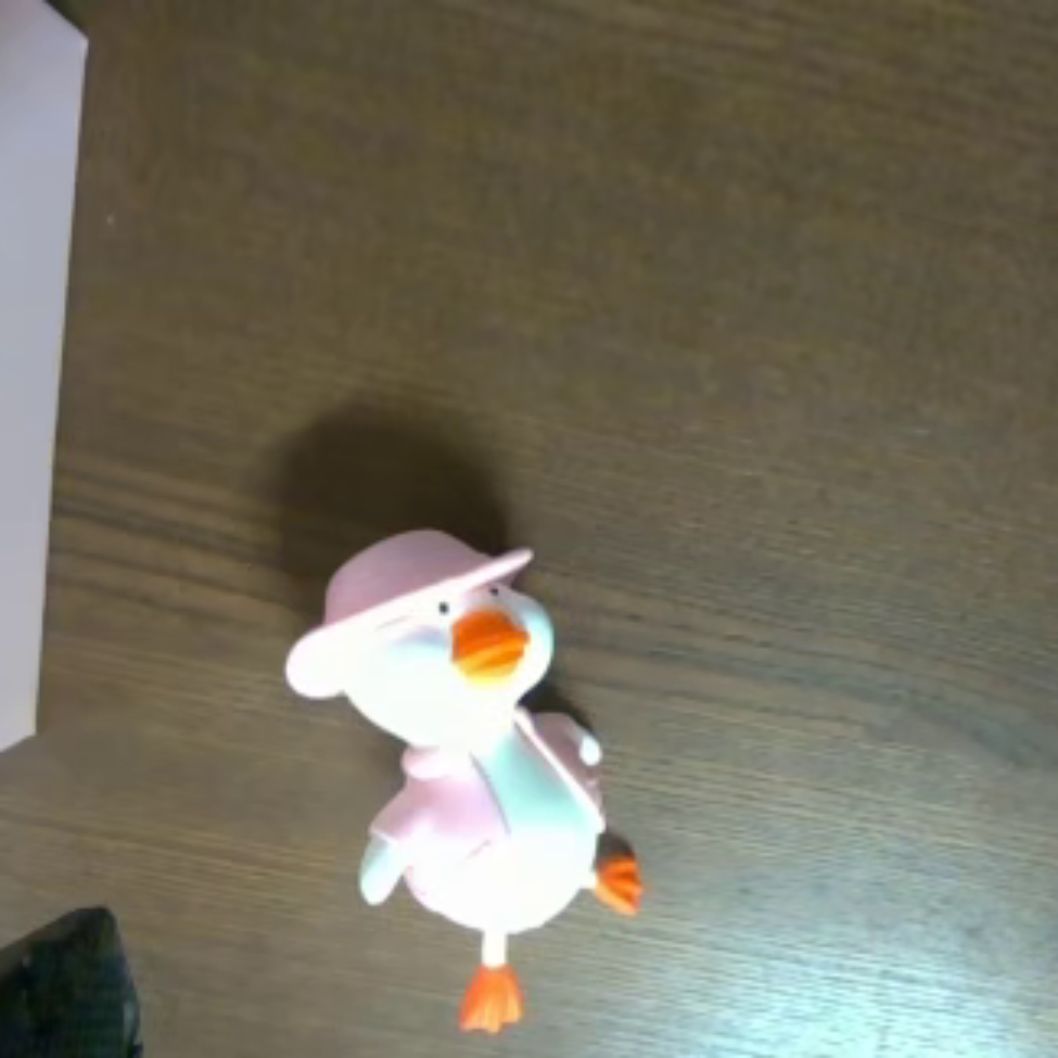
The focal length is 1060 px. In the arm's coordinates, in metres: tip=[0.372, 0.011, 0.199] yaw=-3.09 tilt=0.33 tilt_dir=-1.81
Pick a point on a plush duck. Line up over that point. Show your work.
Plush duck: pixel (428, 646)
Going straight down, the gripper lands at: (569, 624)
Offset right in the image ≈ -0.034 m
Offset up in the image ≈ 0.003 m
Image right, in the arm's axes = (cos(yaw), sin(yaw)) = (cos(-3.09), sin(-3.09)) = (-0.999, -0.052)
Image up, in the arm's axes = (-sin(yaw), cos(yaw)) = (0.052, -0.999)
Move = offset right × image right + offset up × image up = -0.034 × (-0.999, -0.052) + 0.003 × (0.052, -0.999) = (0.034, -0.001) m
Target = tip + move = (0.372, 0.011) + (0.034, -0.001) = (0.406, 0.010) m
Distance to move = √(0.034² + (-0.001)²) = 0.034 m
Lined up already (within 0.02 m)? 0.034 ≥ 0.02, so no
